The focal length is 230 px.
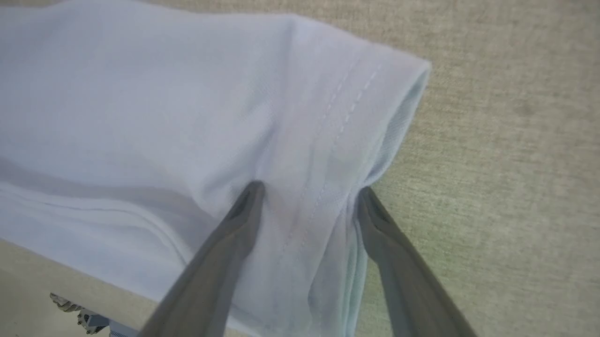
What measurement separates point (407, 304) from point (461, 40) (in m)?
0.086

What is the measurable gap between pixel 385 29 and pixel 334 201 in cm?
6.6

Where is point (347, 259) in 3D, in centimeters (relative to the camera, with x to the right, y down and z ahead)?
(2.0, 3.9, 9.8)

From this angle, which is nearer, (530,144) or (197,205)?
(530,144)

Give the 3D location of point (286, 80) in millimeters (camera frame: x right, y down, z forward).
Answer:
(-5, -35, 91)

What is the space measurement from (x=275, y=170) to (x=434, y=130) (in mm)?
63

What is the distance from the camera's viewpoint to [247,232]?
84 millimetres

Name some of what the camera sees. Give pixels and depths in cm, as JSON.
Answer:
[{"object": "stitched hem", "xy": [338, 121], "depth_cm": 8.5}]

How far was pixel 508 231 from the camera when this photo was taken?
3.32 inches

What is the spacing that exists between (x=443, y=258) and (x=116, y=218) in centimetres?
16.4

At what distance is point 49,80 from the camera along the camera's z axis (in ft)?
0.394

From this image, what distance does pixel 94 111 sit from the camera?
0.116 m

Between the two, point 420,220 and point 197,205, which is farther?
point 197,205

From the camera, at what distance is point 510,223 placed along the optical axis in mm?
84

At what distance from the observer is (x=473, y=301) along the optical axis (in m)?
0.092

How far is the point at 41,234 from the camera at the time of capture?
5.88 inches

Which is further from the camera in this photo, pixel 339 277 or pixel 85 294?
pixel 85 294

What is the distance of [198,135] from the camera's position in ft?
0.340
